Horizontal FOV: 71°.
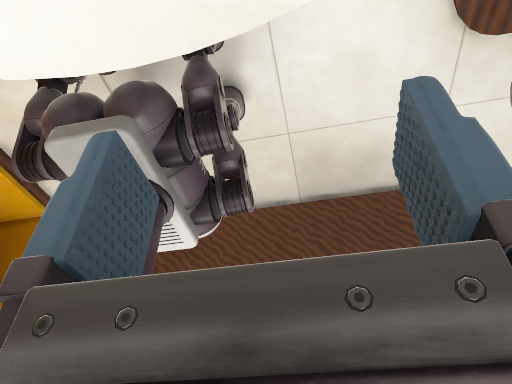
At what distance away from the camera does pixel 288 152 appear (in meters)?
1.51

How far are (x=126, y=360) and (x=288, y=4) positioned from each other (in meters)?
0.32

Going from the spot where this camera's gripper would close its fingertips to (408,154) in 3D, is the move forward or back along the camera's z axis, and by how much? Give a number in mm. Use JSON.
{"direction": "back", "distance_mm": 19}

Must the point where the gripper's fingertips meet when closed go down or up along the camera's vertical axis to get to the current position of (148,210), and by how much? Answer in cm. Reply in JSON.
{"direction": "down", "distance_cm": 2.4}

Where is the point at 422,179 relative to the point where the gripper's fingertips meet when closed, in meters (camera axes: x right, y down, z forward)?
(0.046, 0.013, -0.029)

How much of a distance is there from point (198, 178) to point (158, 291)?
31.85 inches

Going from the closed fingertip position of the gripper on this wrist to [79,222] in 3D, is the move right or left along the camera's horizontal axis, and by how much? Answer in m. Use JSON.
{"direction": "left", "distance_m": 0.051}

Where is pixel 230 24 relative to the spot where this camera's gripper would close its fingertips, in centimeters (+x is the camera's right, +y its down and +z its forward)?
(-2.5, -13.3, 18.6)

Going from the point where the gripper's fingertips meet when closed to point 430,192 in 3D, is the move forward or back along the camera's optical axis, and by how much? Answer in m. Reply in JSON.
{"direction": "back", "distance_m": 0.036}

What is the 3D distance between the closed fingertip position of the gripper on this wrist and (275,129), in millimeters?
1308

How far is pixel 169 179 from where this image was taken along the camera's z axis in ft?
2.66

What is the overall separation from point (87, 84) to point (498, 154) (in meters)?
1.39

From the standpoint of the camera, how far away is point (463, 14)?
3.486 ft

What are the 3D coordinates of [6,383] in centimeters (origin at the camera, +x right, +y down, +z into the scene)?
(-4.5, 3.4, 6.4)

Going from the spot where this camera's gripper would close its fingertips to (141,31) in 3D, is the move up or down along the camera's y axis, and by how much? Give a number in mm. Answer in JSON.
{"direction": "up", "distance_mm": 127}

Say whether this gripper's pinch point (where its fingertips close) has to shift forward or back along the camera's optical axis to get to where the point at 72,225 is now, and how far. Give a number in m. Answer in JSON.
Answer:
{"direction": "back", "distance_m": 0.033}

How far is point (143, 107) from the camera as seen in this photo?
695 mm

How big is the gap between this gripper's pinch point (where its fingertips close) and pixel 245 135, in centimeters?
132.6

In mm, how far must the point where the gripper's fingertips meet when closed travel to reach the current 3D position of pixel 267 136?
1330

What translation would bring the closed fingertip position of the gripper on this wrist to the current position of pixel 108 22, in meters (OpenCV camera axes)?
(-0.131, -0.132, 0.181)
